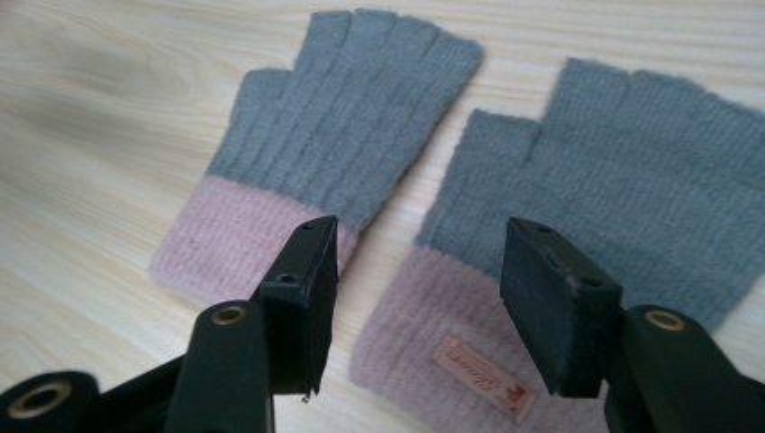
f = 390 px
If the camera pans steadily, which direction, left or right, makes the labelled glove drop out of view soonest?
left

Bucketing x into two bins where bin 0 is the left half, which does the labelled glove fall in, column 1 or column 0?
column 1

